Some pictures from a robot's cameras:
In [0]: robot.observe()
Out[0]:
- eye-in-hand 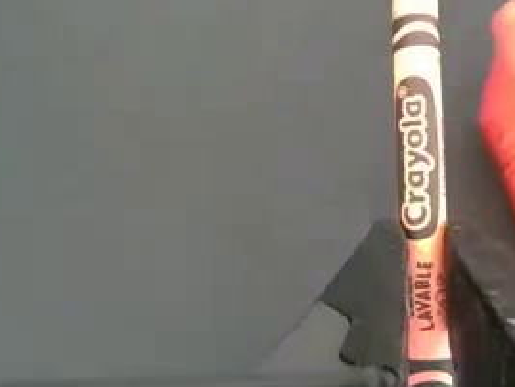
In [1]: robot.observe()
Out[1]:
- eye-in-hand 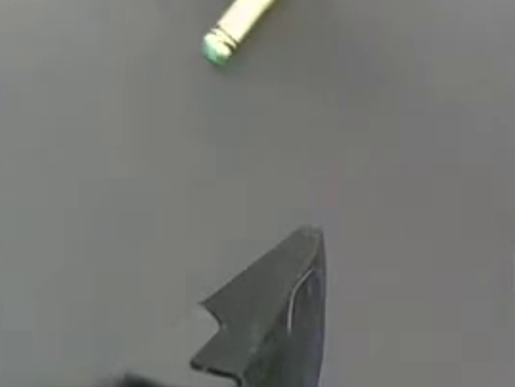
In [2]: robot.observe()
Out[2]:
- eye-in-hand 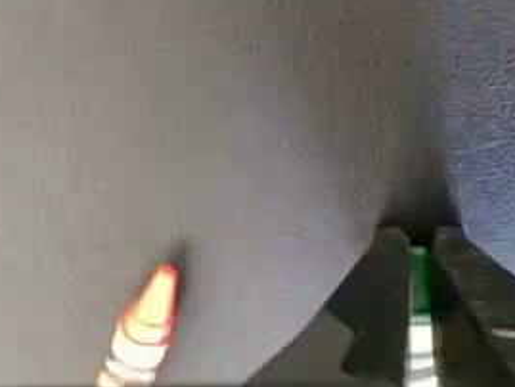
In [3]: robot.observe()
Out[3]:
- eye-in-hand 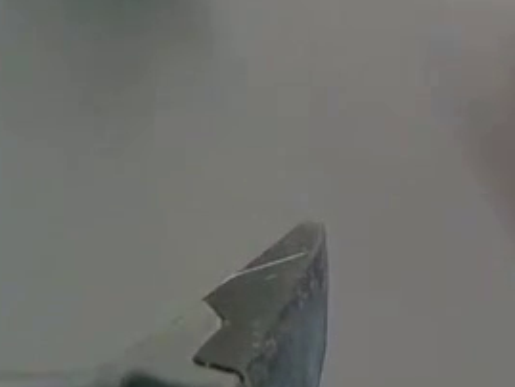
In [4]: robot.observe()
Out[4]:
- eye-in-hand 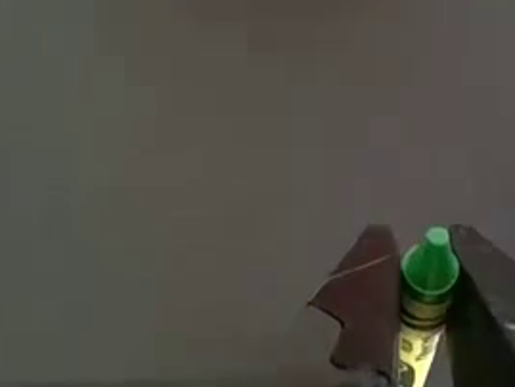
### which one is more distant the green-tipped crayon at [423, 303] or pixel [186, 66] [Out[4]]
pixel [186, 66]

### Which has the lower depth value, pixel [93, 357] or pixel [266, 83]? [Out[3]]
That's pixel [93, 357].

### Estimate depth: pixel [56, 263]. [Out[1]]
Around 26.6 cm.

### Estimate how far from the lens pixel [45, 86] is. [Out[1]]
31.9 cm or so.

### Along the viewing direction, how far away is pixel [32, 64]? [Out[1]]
Around 32.9 cm.

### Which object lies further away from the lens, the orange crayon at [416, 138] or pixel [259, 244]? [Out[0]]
Pixel [259, 244], it's more distant.

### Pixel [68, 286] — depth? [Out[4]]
Estimated at 28.0 cm.

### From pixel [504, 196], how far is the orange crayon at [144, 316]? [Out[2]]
6.9 cm or so.

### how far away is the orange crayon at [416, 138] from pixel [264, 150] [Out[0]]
That's roughly 12.8 cm.

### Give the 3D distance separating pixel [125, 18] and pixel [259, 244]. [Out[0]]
Roughly 10.1 cm.

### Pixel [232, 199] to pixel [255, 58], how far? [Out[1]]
It's about 7.9 cm.

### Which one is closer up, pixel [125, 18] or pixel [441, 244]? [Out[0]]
It's pixel [441, 244].

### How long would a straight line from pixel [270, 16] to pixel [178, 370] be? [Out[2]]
Somewhere around 7.6 cm.

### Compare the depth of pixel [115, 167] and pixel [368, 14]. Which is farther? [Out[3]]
Pixel [368, 14] sits farther back.

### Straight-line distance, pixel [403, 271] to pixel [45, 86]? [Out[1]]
I get 19.5 cm.

